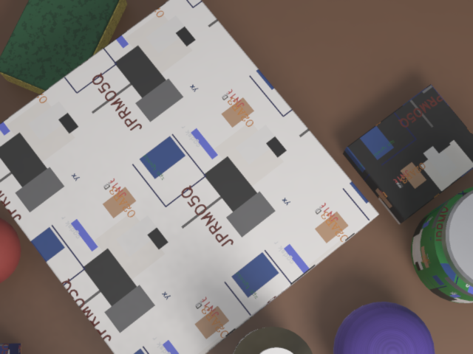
Need depth of the box located at 413,154 from the camera.
=> about 646 millimetres
How much distance separates the camera from the surface at 21,153?
=> about 591 millimetres
From where the camera is, is the surface at 6,105 the more distant one compared to the surface at 202,261?
=> yes
Give me the range from the camera to the surface at 293,35.
=> about 693 millimetres
Does the gap between the lens and the surface at 106,82 exceed 1200 millimetres?
=> no
For this image, determine the depth of the surface at 351,162.
=> about 666 millimetres
Estimate the distance from the camera to the surface at 202,115.
=> about 596 millimetres
